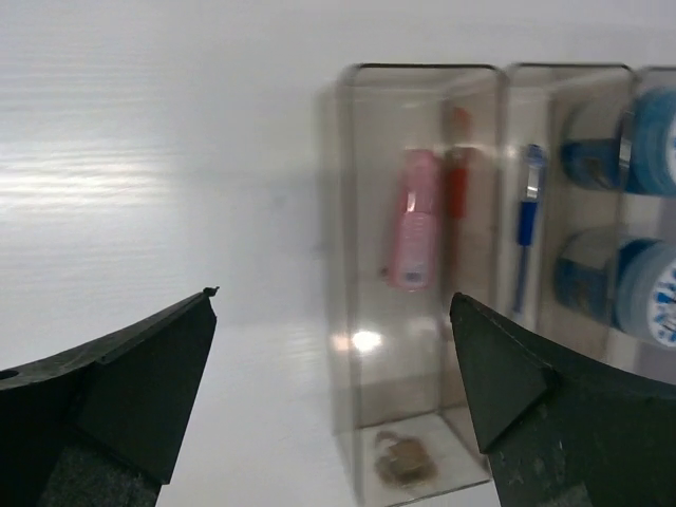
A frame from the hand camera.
The distance between the lens and point (462, 239) is 10.6 inches.
The straight-line distance between point (462, 239) and point (127, 55) is 8.4 inches.
The distance of point (125, 201) from point (322, 287) is about 4.7 inches.
Weighing point (127, 55) against point (322, 287) for camera distance, the nearer is point (127, 55).
The distance of point (337, 239) from point (156, 252) is about 4.0 inches.
